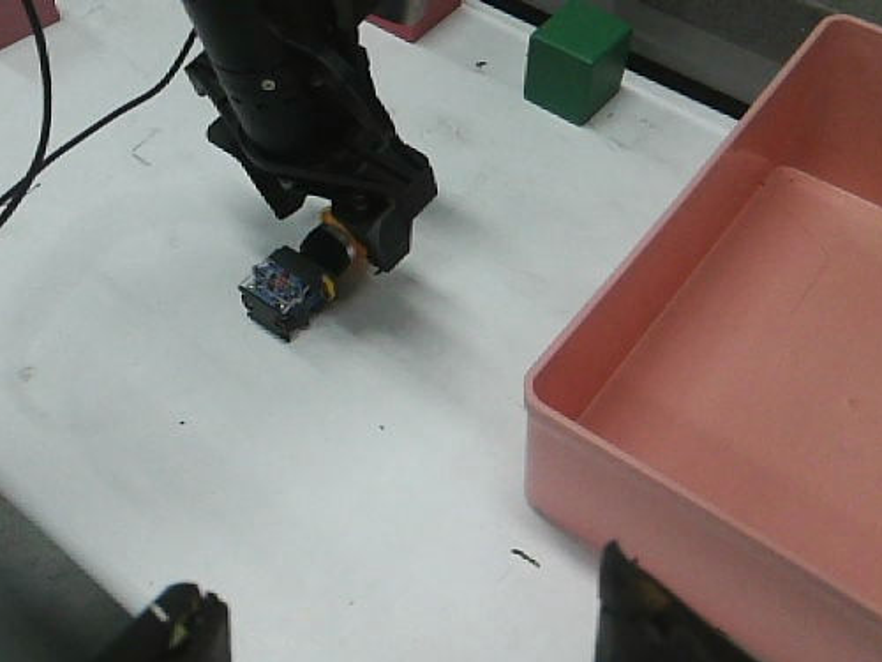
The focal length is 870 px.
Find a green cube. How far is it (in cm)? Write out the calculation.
Position in the image: (581, 48)
Edge pixels: (531, 36), (620, 83)
Span in pixels = sqrt((620 - 531)^2 + (83 - 36)^2) = 101 px
Real span ≈ 6.9 cm
Depth = focal length * real span / span in pixels = 870 * 6.9 / 101 = 59.4 cm
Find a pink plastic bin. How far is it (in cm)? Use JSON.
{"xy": [745, 406], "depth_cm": 45.7}
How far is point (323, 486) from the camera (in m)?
0.441
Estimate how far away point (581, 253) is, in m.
0.521
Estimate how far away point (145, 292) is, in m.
0.509
